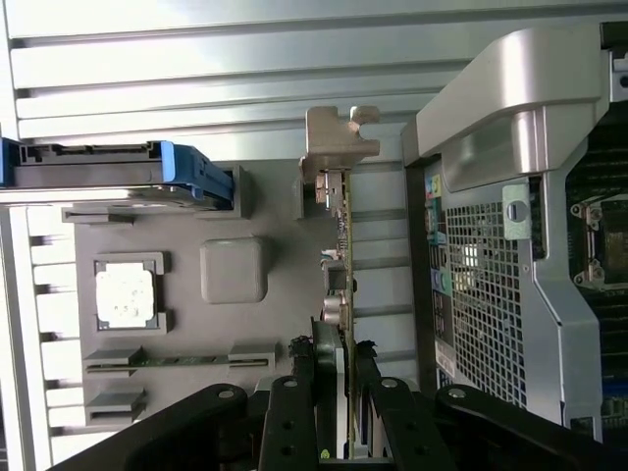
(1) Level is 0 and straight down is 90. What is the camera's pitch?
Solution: 89 degrees
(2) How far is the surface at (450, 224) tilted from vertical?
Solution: 1 degree
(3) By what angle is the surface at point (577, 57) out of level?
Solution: 3 degrees
